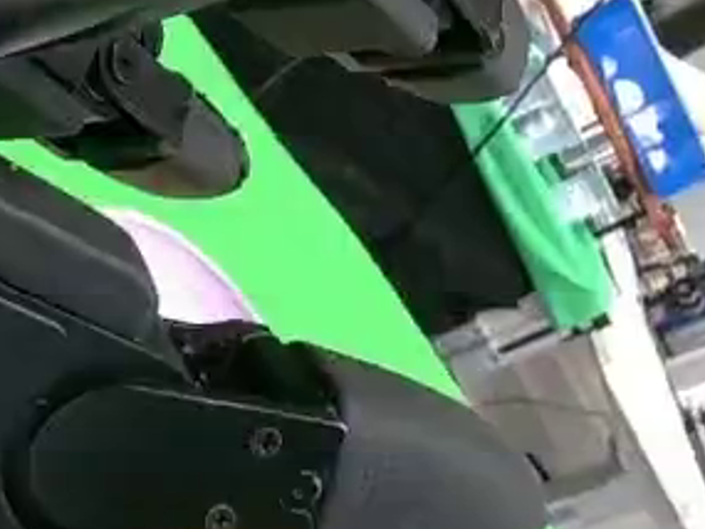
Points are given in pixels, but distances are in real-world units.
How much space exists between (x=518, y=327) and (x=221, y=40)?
472 mm

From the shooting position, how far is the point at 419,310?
44.12 inches

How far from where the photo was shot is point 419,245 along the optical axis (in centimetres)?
107.2

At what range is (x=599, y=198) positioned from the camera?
1.097 meters

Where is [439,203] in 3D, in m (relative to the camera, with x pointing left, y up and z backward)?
(-0.092, 0.066, -1.040)

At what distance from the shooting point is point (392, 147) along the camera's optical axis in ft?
3.300

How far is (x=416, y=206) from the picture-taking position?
1.044 m

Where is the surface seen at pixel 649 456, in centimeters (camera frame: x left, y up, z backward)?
(-37.3, -24.1, -124.5)

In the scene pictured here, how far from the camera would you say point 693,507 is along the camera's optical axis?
1371mm

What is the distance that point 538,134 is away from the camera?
105.0 centimetres

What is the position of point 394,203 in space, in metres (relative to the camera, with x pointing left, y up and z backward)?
(-0.044, 0.066, -1.042)

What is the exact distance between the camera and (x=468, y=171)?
1.018m

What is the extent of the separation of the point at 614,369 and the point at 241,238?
87.2 cm

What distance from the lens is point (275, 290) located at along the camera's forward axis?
0.504 m

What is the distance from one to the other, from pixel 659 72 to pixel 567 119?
0.130 metres

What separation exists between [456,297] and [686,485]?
0.559 m
